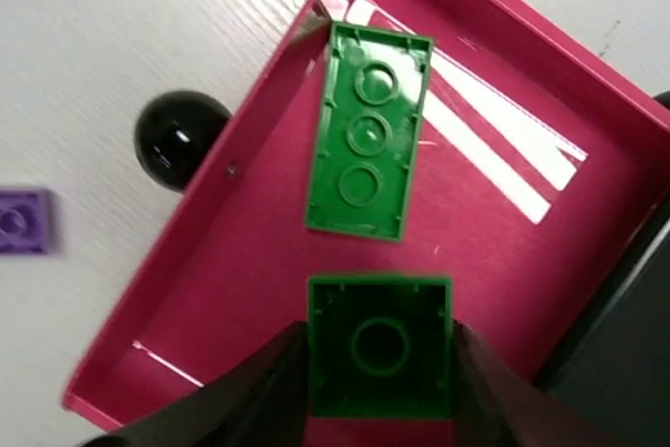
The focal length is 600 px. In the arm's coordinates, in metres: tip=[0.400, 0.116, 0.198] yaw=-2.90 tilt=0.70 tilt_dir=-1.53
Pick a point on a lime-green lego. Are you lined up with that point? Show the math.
Lime-green lego: at (377, 82)
Where the gripper would land if lowered straight down: (380, 334)
Offset right in the image: about 0.005 m
Offset up in the image: about 0.065 m
Image right, in the arm's axes = (cos(yaw), sin(yaw)) = (cos(-2.90), sin(-2.90)) = (-0.971, -0.239)
Image up, in the arm's axes = (-sin(yaw), cos(yaw)) = (0.239, -0.971)
Move = offset right * image right + offset up * image up = 0.005 * (-0.971, -0.239) + 0.065 * (0.239, -0.971) = (0.011, -0.064) m
Goal = tip + move = (0.400, 0.116) + (0.011, -0.064) = (0.411, 0.052) m
Distance to move = sqrt(0.011^2 + (-0.064)^2) = 0.065 m
Lined up (within 0.02 m)? 0.065 >= 0.02, so no
